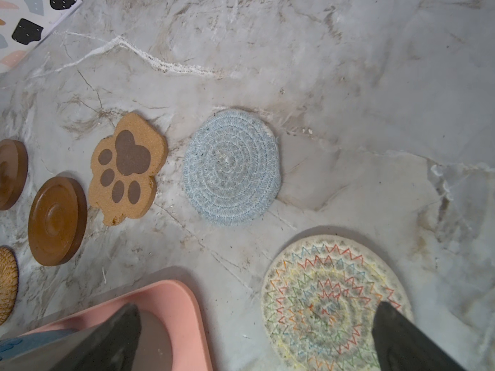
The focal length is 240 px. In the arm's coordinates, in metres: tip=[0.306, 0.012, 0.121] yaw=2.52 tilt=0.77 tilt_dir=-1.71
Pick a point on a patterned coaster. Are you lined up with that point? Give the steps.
Patterned coaster: at (327, 311)
Where the gripper would land if it went straight down: (312, 275)
Error right in the image ≈ 0.010 m
Error up in the image ≈ -0.023 m
Image right, in the arm's axes = (cos(yaw), sin(yaw)) = (cos(2.52), sin(2.52)) = (-0.813, 0.582)
Image up, in the arm's axes = (-sin(yaw), cos(yaw)) = (-0.582, -0.813)
Move = error right * image right + error up * image up = 0.010 * (-0.813, 0.582) + (-0.023) * (-0.582, -0.813) = (0.005, 0.025) m
Target = tip + move = (0.306, 0.012) + (0.005, 0.025) = (0.311, 0.037) m
Distance to move = sqrt(0.005^2 + 0.025^2) = 0.025 m
Lined up (within 0.02 m)? 0.025 >= 0.02, so no
